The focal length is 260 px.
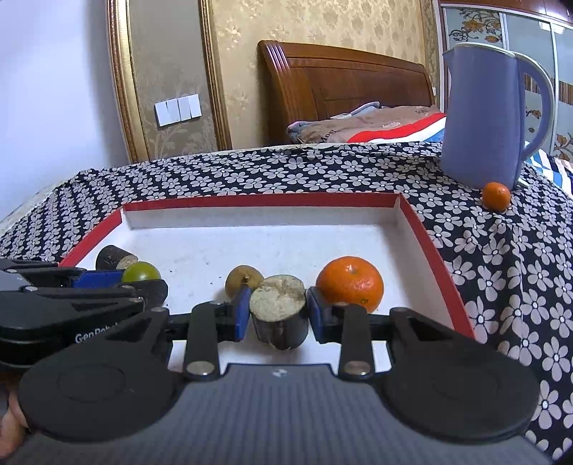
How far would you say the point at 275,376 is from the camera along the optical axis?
55 millimetres

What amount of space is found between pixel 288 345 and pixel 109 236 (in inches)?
9.51

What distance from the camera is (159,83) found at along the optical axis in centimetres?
79.8

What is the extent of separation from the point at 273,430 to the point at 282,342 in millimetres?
93

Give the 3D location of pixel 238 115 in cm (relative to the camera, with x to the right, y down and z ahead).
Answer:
(-17.3, -48.2, 108.3)

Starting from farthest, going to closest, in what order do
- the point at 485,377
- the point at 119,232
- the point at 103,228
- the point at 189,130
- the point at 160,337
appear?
the point at 189,130 → the point at 119,232 → the point at 103,228 → the point at 160,337 → the point at 485,377

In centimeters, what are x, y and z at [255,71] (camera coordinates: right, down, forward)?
(-10.2, -69.7, 105.6)

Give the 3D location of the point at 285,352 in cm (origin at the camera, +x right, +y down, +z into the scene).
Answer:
(0.4, 7.6, 14.9)

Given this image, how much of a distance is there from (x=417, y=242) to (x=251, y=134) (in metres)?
1.07

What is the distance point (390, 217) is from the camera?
9.86 inches

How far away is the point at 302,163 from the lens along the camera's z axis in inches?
17.10

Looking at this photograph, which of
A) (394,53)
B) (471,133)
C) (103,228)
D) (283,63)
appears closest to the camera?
(103,228)

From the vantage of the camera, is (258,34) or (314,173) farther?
(258,34)

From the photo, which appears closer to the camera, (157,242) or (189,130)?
(157,242)

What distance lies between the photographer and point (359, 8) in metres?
1.26

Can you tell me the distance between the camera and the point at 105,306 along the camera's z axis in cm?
10.1

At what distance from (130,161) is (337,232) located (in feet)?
2.82

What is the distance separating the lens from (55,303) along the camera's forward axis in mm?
79

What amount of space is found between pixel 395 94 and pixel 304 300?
6.391 ft

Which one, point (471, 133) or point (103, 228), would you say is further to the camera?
point (471, 133)

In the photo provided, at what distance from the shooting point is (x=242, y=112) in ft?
3.58

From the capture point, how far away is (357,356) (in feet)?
0.20

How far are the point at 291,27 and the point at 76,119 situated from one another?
3.518 feet
